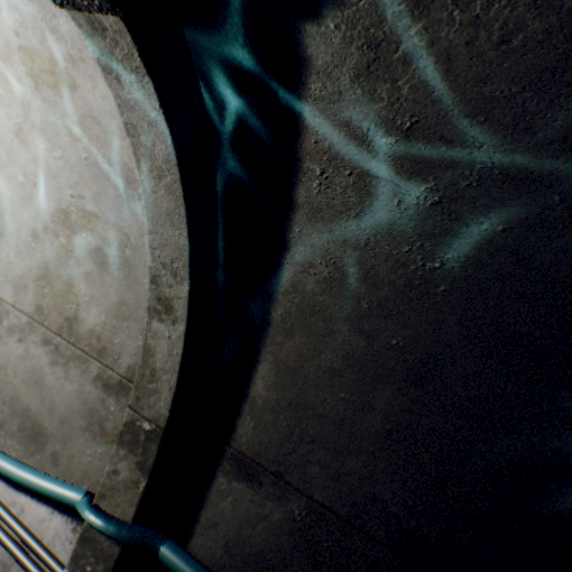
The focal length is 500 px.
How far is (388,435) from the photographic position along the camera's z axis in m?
2.37

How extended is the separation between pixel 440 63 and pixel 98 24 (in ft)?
3.43

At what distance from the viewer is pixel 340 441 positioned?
249 cm

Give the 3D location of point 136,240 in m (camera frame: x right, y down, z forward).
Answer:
(-0.85, -0.26, 2.70)

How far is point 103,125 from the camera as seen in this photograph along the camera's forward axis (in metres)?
2.32

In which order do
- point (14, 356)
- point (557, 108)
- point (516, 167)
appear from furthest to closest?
point (14, 356), point (516, 167), point (557, 108)

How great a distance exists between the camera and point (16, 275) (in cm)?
333

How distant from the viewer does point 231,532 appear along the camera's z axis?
8.99ft

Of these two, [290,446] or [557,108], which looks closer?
[557,108]

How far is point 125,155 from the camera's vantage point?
2.39 meters

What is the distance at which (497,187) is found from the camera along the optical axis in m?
1.56

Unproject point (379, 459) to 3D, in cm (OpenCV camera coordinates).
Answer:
(39, 74, 242)

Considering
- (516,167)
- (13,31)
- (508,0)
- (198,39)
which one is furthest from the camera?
(13,31)

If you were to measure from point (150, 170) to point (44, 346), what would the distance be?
187cm

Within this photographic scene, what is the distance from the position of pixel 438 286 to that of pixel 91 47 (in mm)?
1521

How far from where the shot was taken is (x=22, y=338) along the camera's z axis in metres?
3.34

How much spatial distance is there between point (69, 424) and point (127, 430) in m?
0.67

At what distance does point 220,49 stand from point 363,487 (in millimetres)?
1988

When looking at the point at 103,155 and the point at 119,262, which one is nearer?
the point at 103,155

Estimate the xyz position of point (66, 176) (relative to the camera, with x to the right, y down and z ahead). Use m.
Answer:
(-1.31, -0.65, 2.76)

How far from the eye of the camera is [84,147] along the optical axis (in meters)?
2.52

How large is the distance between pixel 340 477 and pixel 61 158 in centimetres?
223

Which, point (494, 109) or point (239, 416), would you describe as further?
point (239, 416)
